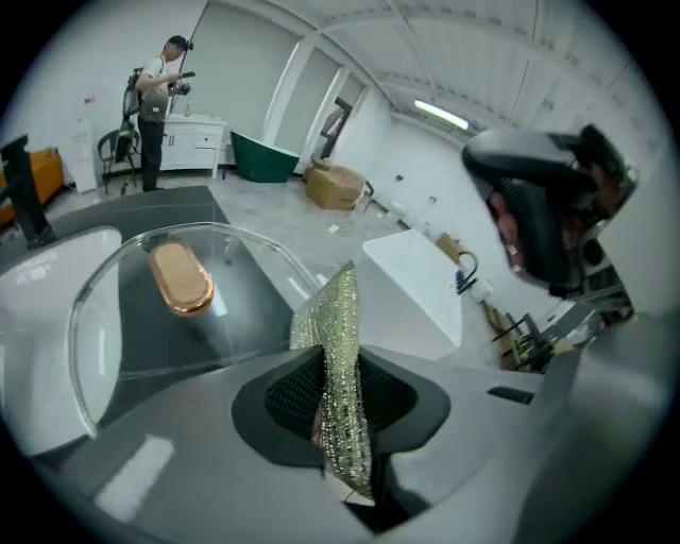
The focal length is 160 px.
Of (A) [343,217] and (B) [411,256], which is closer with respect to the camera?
(B) [411,256]

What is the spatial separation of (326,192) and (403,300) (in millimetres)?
2223

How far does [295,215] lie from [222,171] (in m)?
1.577

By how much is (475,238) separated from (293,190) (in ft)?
13.803

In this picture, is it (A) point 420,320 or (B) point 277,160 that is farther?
(B) point 277,160

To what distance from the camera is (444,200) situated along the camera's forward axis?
3464mm

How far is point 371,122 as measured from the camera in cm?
336.5

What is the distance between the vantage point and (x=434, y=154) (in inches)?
129.62

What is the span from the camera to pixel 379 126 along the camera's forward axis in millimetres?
3590

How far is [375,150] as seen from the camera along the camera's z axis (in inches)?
164.19

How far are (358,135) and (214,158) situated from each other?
3588 mm

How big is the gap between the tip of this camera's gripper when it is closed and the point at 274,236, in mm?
1628

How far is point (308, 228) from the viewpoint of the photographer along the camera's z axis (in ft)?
6.378

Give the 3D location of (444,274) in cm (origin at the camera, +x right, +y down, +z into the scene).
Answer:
(97.8, 5.1, 131.2)

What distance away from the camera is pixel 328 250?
1809 mm

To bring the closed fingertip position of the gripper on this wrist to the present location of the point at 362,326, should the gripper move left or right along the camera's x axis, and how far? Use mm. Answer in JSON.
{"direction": "right", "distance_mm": 154}

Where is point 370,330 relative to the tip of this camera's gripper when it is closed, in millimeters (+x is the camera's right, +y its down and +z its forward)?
(198, 341, 863)

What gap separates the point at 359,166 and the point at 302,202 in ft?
9.947

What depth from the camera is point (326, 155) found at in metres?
3.744

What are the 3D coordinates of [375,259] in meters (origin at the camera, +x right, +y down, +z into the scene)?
(0.204, -0.051, 0.854)

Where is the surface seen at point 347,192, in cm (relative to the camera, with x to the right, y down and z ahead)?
(17.6, -133.2, 263.8)

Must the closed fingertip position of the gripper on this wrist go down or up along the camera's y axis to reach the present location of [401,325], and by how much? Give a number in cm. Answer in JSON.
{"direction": "down", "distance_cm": 26.4}

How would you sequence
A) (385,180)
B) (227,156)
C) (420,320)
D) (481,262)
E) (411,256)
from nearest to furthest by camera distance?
(420,320), (411,256), (227,156), (481,262), (385,180)

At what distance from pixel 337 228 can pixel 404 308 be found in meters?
1.728

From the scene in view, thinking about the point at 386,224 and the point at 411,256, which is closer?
the point at 411,256

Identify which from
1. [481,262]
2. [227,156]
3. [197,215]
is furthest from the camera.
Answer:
[481,262]

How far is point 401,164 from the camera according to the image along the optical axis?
154.37 inches
